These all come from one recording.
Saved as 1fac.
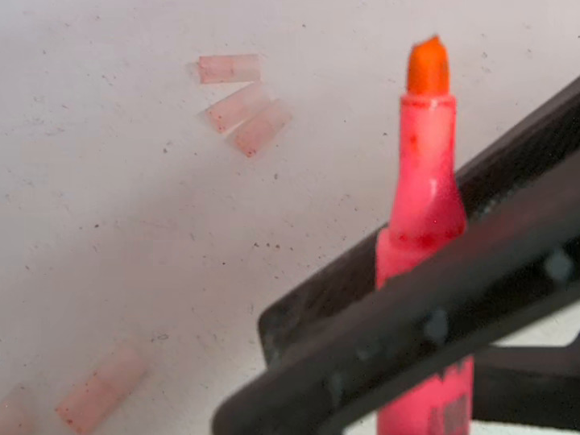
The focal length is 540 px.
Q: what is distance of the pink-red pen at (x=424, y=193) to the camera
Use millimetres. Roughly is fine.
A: About 75 millimetres
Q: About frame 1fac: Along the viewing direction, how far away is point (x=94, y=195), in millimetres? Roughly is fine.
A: About 319 millimetres
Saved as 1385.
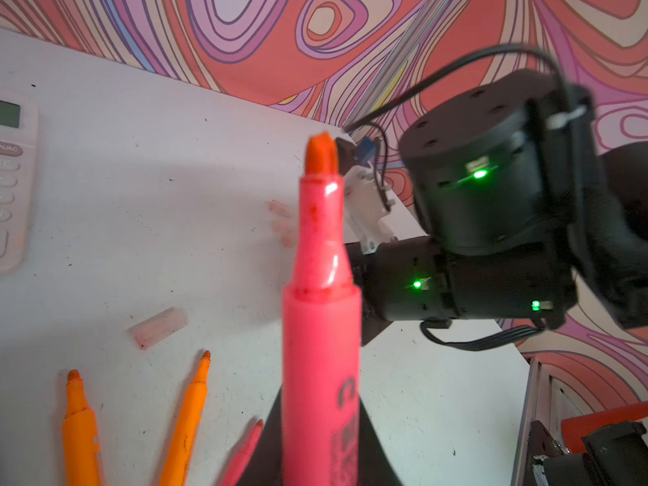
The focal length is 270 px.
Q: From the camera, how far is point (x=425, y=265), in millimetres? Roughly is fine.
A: About 177 millimetres
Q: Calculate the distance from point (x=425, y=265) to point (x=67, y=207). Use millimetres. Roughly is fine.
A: About 294 millimetres
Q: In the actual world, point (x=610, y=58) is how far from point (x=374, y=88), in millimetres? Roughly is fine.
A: About 476 millimetres
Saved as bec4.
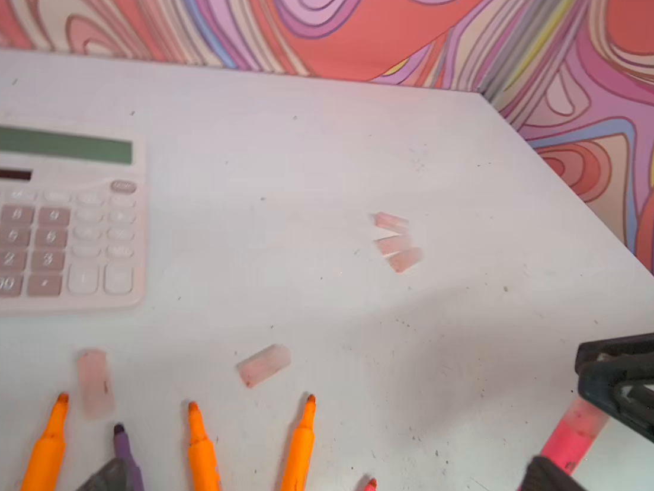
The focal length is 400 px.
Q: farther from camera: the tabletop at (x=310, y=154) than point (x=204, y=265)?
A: Yes
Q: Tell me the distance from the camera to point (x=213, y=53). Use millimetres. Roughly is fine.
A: About 549 millimetres
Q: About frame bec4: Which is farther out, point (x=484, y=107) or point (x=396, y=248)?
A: Point (x=484, y=107)
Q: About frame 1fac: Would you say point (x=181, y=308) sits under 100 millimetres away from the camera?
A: No
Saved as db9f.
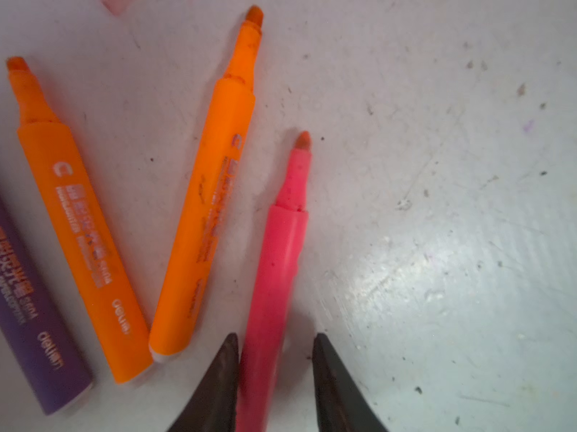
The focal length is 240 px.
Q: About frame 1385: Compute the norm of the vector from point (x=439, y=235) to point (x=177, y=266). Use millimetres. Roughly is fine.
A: About 229 millimetres
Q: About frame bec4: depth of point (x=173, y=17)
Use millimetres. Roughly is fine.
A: About 498 millimetres
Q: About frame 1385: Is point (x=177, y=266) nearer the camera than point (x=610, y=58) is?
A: Yes
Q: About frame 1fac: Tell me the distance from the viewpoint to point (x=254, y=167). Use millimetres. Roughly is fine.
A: About 331 millimetres
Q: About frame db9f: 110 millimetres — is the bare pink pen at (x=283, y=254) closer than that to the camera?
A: Yes
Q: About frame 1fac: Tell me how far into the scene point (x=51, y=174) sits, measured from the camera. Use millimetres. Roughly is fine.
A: About 325 millimetres
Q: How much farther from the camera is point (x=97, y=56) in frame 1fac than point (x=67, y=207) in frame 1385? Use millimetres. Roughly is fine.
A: 138 millimetres
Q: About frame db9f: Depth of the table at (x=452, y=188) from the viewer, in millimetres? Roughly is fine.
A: About 94 millimetres
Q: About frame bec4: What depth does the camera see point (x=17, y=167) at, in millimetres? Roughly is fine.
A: About 295 millimetres
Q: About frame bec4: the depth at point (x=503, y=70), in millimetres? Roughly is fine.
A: About 825 millimetres
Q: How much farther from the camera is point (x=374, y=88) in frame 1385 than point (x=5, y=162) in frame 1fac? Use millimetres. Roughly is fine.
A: 454 millimetres
